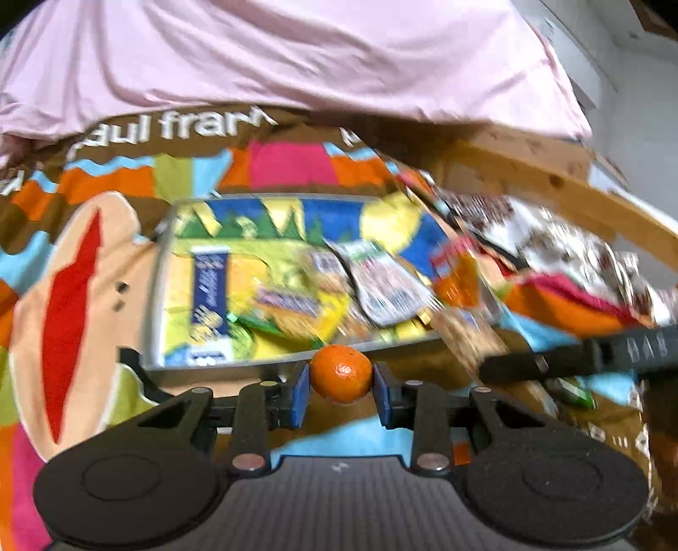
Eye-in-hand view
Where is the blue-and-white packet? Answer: It is on the left side of the colourful tray, next to other packets.
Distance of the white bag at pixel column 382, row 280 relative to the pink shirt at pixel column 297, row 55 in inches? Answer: around 19.6in
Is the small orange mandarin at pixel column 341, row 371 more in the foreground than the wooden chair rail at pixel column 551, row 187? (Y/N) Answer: Y
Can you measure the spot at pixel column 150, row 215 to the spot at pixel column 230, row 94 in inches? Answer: around 12.8in
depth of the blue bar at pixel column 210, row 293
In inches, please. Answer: around 11.7in
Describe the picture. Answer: A gripper holds a small orange fruit in front of a colourful tray of packets resting on a brightly patterned fabric.
